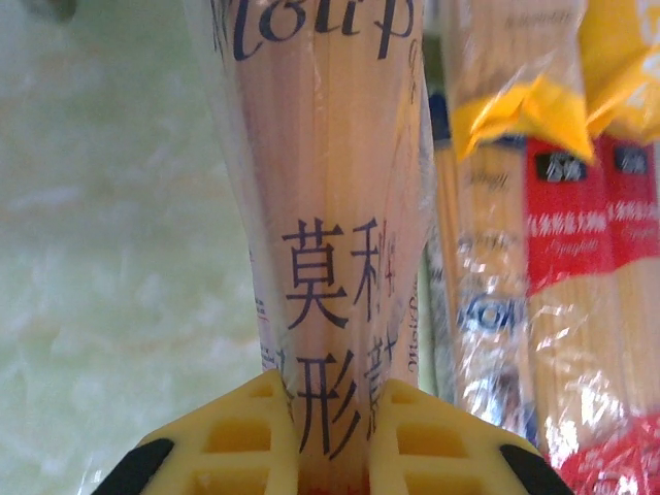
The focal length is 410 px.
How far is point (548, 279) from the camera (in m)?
0.261
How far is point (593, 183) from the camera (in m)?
0.275
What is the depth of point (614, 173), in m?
0.294
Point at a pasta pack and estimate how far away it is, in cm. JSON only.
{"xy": [509, 51], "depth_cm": 17.4}
